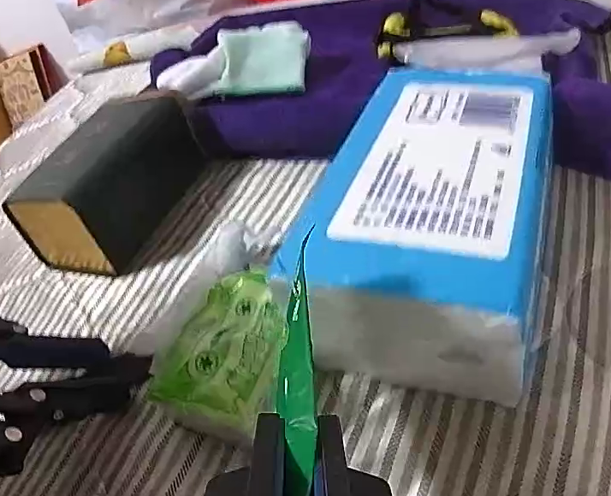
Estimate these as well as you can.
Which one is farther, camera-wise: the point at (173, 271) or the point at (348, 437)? the point at (173, 271)
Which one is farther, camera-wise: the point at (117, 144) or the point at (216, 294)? the point at (117, 144)
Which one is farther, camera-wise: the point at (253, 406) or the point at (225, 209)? the point at (225, 209)
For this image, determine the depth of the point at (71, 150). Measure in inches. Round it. about 12 in
